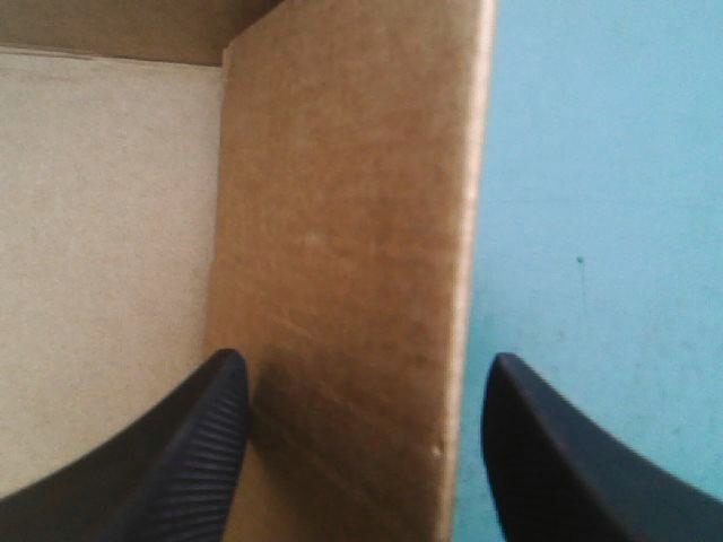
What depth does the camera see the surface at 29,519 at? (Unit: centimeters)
About 6.1 cm.
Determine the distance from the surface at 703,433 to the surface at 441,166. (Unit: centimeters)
About 16.0 cm.
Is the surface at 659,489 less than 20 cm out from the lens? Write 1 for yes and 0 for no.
1
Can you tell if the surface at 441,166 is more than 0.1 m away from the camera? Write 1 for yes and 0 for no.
0
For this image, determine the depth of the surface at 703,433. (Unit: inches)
About 7.1 in.
